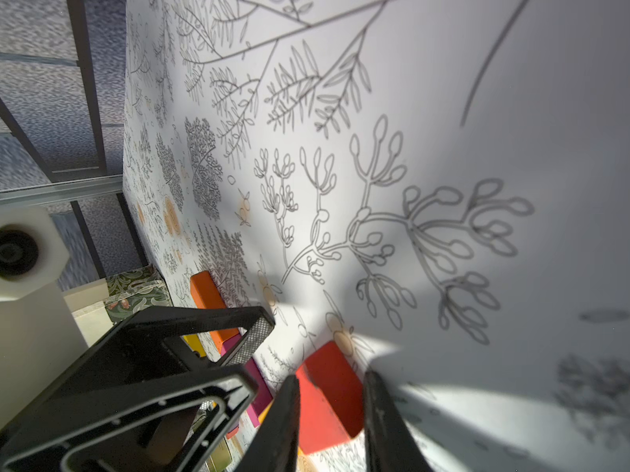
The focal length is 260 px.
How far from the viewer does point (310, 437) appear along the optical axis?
113 mm

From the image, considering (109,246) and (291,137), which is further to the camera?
(109,246)

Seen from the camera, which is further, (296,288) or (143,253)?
(143,253)

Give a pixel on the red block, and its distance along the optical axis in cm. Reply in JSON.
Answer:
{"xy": [330, 364], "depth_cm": 10.0}

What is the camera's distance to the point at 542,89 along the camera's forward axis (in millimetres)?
39

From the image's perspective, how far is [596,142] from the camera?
0.119ft

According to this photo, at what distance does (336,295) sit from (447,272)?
0.045m

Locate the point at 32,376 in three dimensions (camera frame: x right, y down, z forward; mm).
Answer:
(-127, 59, 126)

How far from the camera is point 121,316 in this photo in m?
0.490

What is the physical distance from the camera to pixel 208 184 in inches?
6.60

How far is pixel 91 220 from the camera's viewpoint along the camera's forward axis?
25.58 inches

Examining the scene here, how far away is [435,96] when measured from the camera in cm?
5.2

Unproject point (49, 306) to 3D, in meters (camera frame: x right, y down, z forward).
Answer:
(-0.134, 0.033, 0.141)

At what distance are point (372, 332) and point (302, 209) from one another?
47 mm

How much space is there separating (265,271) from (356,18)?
108mm

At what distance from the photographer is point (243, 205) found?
5.39 inches

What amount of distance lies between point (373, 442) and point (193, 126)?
0.166 m

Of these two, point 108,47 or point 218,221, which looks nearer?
point 218,221
